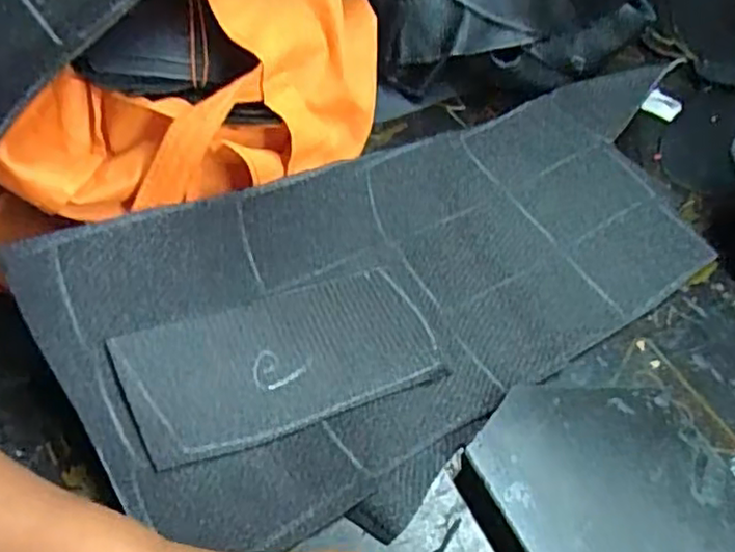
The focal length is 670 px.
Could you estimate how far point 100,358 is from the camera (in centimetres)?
35.3

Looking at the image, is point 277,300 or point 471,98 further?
point 471,98

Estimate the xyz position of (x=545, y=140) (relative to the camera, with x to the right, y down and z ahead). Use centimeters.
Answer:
(13.9, -10.5, 52.8)

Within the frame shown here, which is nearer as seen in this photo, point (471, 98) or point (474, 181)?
point (474, 181)

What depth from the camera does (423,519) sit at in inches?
14.25

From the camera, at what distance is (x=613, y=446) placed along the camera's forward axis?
0.374 meters

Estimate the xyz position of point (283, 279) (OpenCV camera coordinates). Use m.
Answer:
(-0.052, 0.002, 0.418)

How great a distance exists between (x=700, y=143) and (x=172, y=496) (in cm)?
49.1

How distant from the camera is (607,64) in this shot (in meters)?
0.574

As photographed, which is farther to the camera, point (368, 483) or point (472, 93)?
point (472, 93)

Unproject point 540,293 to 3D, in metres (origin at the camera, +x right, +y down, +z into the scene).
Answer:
(0.117, 0.012, 0.455)

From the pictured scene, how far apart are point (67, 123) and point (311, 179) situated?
0.467 ft

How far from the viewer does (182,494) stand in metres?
0.346

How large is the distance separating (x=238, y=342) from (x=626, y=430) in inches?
8.99

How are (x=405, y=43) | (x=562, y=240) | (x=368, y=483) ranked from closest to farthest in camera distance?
1. (x=368, y=483)
2. (x=562, y=240)
3. (x=405, y=43)

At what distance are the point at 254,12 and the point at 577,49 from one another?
0.987 feet

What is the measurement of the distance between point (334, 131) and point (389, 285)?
0.342 ft

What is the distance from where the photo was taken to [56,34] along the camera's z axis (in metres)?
0.333

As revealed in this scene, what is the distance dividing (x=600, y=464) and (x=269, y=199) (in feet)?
0.791

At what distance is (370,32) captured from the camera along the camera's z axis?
434mm

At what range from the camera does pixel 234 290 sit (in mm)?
397

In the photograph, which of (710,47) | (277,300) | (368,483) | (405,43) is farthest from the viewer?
(710,47)

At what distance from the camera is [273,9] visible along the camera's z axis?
1.247ft
